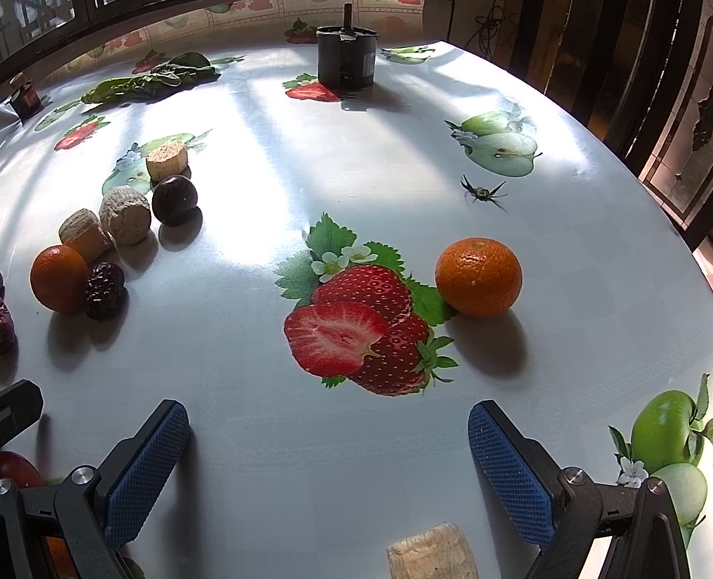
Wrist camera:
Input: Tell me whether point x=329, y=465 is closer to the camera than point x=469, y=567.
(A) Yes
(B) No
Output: B
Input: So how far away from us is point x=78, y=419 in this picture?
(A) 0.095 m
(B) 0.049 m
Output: A
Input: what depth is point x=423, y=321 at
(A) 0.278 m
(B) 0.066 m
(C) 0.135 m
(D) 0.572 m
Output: C
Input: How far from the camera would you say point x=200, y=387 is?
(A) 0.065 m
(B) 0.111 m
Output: B
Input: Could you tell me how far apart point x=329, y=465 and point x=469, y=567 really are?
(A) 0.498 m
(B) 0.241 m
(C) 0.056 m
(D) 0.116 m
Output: C
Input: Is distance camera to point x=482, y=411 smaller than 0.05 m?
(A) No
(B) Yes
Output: A
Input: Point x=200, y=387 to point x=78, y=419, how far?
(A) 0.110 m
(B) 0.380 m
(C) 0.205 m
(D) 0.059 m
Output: D
